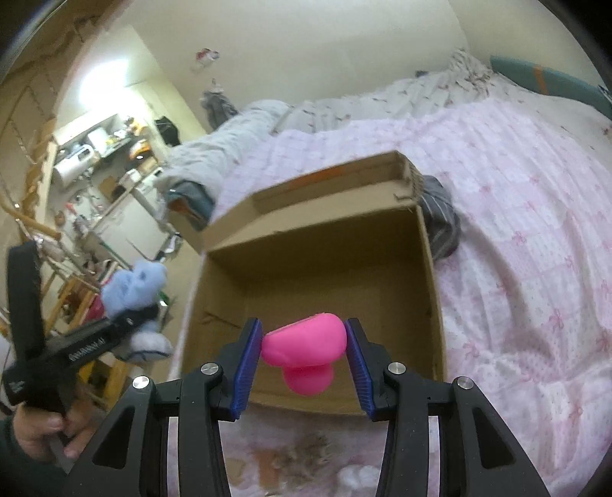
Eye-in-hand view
(1) Depth reading at pixel (236, 332)?
Solution: approximately 34.8 cm
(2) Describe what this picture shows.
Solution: A gripper with dark blue fingertips holds a glossy pink object in front of an open box on a bed with a pale patterned sheet, with a cluttered room in the background.
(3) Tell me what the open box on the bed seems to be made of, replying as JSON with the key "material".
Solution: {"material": "cardboard"}
(4) Can you tell how far the pink toy at pixel (306, 346) is from the camera?
Solution: approximately 9.6 cm
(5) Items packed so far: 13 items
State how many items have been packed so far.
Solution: So far, 13 items have been packed.
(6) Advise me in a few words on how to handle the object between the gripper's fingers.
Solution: Grip gently and keep it steady.
(7) What's the camera's distance to pixel (397, 386)?
Solution: approximately 6.7 cm
